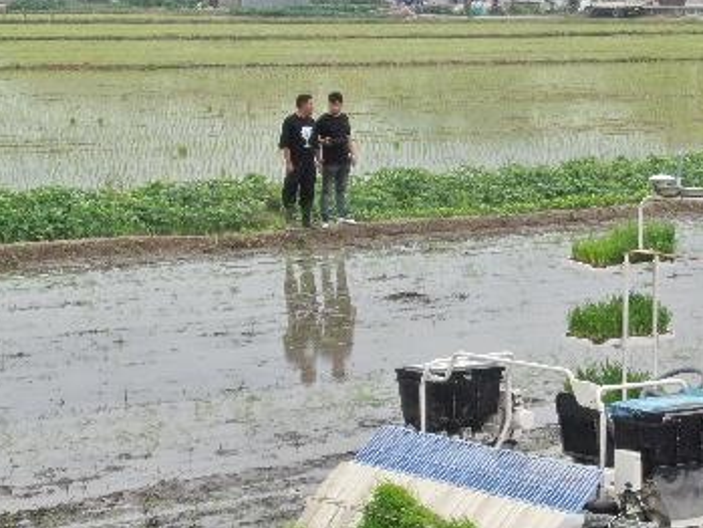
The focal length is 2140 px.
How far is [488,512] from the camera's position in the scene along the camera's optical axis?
9887 mm

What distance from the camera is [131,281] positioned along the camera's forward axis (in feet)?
73.7

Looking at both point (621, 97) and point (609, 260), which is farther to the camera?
point (621, 97)

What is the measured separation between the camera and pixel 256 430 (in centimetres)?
1569

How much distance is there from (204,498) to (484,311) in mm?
7364

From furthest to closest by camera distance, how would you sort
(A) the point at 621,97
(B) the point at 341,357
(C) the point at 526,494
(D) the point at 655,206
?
(A) the point at 621,97
(D) the point at 655,206
(B) the point at 341,357
(C) the point at 526,494

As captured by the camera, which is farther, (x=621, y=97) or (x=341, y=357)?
(x=621, y=97)

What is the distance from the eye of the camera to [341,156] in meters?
25.4

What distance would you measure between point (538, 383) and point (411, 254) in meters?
7.44

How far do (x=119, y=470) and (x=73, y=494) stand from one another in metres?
0.70

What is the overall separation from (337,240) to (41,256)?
3.57 metres

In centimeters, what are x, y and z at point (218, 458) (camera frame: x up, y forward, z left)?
(-134, 1479, 91)

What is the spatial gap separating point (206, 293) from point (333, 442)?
671cm

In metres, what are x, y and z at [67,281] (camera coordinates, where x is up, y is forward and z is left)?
(-0.18, 22.43, 2.93)

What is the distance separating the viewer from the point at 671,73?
55145 mm

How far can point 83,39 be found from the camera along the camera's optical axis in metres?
66.4

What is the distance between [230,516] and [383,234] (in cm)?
1268

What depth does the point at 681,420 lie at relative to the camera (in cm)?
1004

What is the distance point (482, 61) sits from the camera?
192 feet

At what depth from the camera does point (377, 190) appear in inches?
1089

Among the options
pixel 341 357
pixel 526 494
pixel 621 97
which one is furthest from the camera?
pixel 621 97

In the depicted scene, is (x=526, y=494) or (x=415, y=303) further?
(x=415, y=303)

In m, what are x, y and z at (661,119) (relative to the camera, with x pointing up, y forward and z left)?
(2.83, 41.89, -6.08)
